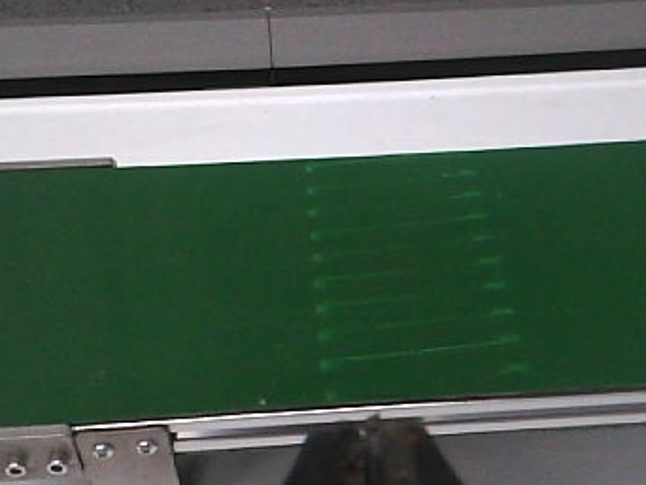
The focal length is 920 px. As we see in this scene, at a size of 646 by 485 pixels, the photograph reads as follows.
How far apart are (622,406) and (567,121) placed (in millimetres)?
270

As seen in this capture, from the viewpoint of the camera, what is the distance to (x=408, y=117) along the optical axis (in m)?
0.58

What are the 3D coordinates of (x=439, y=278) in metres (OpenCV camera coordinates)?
(0.049, 0.015, 0.390)

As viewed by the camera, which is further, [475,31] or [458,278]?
[475,31]

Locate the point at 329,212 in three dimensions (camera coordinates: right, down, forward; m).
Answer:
(0.003, -0.014, 0.422)

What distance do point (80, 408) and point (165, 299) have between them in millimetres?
60

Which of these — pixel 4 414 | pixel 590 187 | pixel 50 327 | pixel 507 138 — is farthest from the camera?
pixel 507 138

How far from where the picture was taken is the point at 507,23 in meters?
0.60

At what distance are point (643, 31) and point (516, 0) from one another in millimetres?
95

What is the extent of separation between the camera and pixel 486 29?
1.969 ft

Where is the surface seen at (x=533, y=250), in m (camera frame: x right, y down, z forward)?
(0.092, 0.003, 0.400)

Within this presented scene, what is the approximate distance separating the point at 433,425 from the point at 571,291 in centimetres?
8.6

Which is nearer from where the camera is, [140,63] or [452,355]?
[452,355]

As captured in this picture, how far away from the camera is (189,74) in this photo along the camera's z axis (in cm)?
61.5

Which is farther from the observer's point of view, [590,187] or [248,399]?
[590,187]

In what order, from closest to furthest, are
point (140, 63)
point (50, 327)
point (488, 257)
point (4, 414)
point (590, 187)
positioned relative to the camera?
1. point (4, 414)
2. point (50, 327)
3. point (488, 257)
4. point (590, 187)
5. point (140, 63)

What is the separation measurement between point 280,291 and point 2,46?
1.004ft

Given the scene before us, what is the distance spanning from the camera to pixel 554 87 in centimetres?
60.3

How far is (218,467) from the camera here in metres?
0.41

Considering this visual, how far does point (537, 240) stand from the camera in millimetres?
405

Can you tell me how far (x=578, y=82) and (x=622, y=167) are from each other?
0.18 metres

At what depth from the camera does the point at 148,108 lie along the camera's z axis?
59.8 cm

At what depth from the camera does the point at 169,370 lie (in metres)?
0.36
